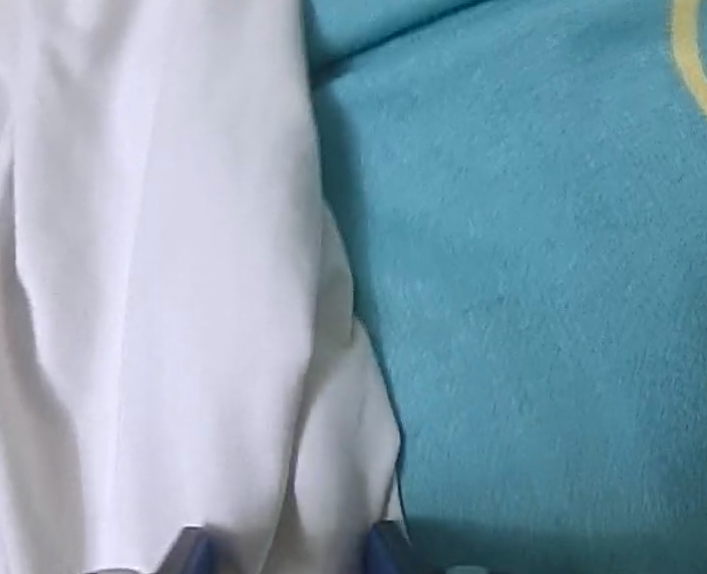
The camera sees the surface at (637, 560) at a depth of 0.137 m.
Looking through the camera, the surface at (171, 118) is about 0.174 m away.
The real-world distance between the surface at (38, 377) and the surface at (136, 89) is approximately 0.087 m.
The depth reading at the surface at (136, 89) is 0.204 m.
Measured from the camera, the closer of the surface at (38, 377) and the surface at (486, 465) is the surface at (486, 465).
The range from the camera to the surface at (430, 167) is 0.176 m.
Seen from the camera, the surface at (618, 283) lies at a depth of 0.154 m.
